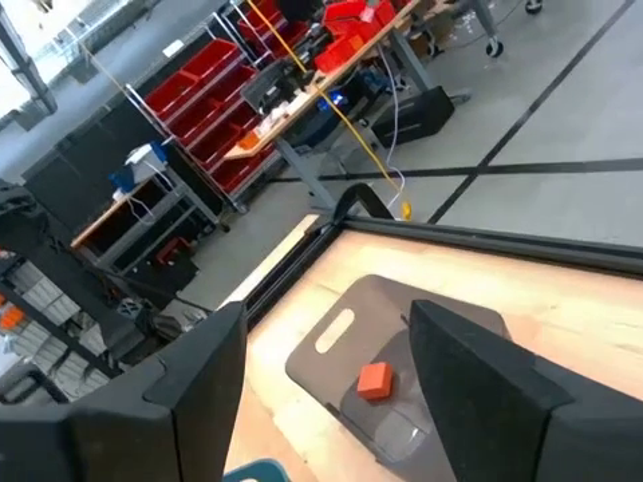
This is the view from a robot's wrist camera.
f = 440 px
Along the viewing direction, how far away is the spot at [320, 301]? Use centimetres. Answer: 62.9
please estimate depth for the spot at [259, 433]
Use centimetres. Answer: 50.1
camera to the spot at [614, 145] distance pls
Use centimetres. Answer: 170.3
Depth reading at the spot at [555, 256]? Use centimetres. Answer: 41.1
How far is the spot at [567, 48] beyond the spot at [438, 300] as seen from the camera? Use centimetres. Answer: 211.5
